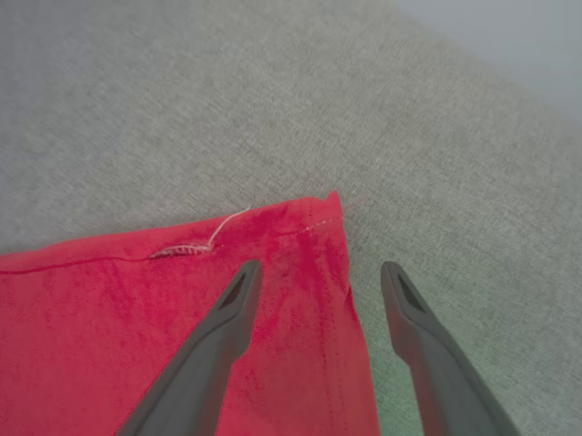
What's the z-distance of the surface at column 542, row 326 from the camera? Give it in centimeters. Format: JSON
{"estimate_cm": 12.5}
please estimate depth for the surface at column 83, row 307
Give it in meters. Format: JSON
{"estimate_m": 0.128}
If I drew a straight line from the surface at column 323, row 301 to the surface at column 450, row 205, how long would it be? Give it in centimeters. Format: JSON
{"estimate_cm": 7.7}
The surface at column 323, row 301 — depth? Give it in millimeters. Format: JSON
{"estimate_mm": 125}
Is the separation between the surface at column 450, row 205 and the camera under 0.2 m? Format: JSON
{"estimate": true}
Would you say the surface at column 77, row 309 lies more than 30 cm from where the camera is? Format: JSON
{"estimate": false}
